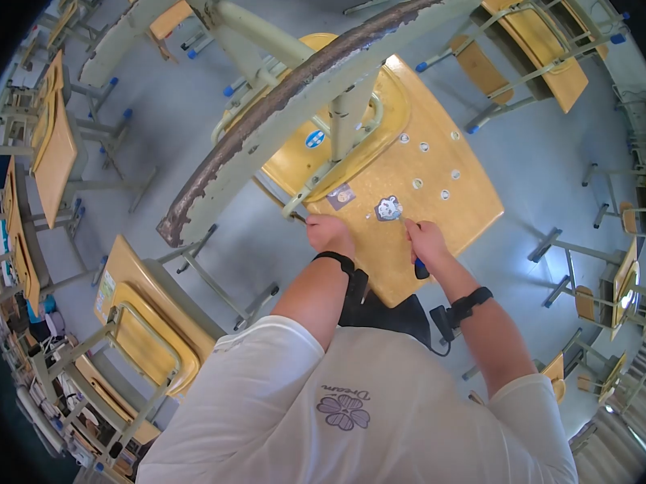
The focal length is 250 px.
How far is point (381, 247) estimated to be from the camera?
54.7 cm

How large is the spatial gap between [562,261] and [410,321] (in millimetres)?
2041

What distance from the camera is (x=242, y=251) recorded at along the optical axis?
4.035ft

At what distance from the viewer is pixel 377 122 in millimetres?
464

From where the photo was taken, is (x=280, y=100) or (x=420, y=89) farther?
(x=420, y=89)

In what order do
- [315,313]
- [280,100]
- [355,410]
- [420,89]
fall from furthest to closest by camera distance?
1. [420,89]
2. [315,313]
3. [355,410]
4. [280,100]

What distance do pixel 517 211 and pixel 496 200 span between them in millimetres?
1284

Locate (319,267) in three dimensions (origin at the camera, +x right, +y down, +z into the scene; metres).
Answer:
(-0.005, 0.037, 0.367)

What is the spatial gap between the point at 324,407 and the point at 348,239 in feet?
1.172

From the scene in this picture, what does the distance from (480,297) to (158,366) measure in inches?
34.13

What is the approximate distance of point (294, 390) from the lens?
199mm

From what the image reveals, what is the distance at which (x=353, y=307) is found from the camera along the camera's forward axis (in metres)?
0.458

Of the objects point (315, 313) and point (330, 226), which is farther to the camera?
point (330, 226)

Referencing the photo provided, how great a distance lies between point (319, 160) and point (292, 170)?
0.213 feet

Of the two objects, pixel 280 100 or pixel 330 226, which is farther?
pixel 330 226

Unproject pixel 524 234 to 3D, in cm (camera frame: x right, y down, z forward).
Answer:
(150.9, -6.4, 142.0)

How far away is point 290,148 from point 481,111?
4.508ft

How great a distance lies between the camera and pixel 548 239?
1410 millimetres

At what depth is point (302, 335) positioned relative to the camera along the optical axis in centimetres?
26.6

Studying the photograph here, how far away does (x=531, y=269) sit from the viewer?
4.767ft

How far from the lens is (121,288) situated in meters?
0.549

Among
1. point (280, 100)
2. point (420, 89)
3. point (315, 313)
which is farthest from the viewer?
point (420, 89)

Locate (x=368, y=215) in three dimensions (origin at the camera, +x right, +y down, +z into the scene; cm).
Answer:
(9.8, -5.7, 53.4)
